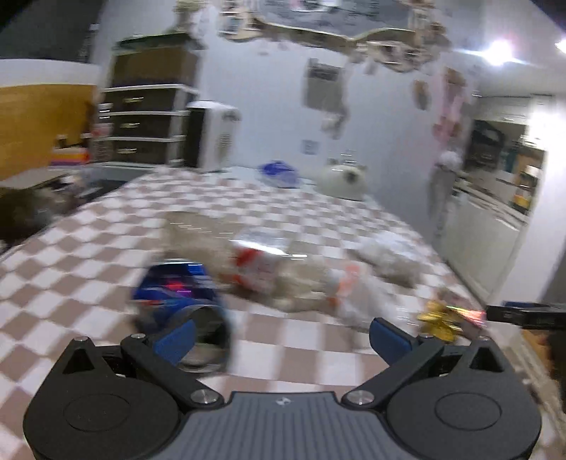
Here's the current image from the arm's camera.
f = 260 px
From where the picture was taken, pixel (467, 104) is about 0.795 m away.
Along the camera's viewing axis, pixel (347, 235) is 0.530 m out.
In this image, the depth of pixel (276, 350) is roughly 0.234 m.
